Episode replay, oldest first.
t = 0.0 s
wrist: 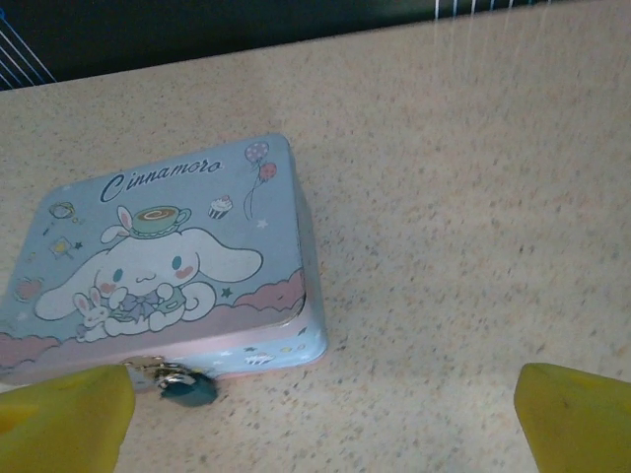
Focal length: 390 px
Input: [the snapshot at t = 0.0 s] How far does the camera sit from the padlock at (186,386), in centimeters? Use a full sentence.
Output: The distance from the camera to the padlock at (186,386) is 21.5 cm.
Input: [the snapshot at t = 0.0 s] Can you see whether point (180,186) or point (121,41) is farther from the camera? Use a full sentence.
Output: Comparing how far point (180,186) and point (121,41) are from the camera, the farther is point (121,41).
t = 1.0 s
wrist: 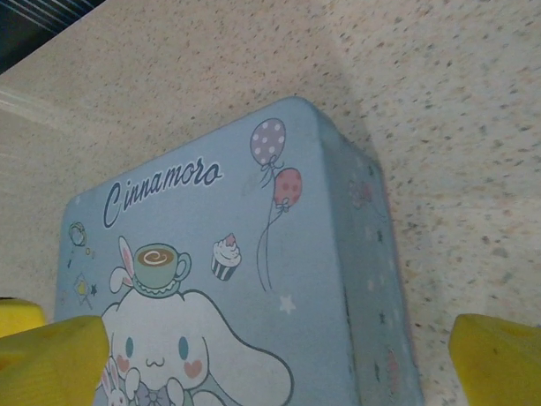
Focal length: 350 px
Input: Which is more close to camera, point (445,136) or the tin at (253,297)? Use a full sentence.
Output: Point (445,136) and the tin at (253,297) differ in depth, and the closer of them is the tin at (253,297).
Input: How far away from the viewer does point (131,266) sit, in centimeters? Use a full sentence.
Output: From where the picture was taken, point (131,266) is about 15.6 cm away.
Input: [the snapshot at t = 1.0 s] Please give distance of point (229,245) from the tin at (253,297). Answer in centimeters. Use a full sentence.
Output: The actual distance between point (229,245) and the tin at (253,297) is close to 2.1 cm.
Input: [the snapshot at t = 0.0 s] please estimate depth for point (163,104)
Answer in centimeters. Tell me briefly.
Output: Point (163,104) is at a depth of 42.5 cm.
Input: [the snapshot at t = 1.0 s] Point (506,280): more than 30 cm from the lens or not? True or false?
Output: False
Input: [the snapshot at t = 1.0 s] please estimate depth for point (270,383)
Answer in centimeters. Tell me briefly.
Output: Point (270,383) is at a depth of 10.5 cm.
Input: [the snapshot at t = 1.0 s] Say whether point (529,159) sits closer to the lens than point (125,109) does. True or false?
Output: True
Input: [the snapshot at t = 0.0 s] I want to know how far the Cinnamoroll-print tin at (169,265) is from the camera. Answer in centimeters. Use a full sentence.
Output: Relative to the camera, the Cinnamoroll-print tin at (169,265) sits at a depth of 20.4 cm.
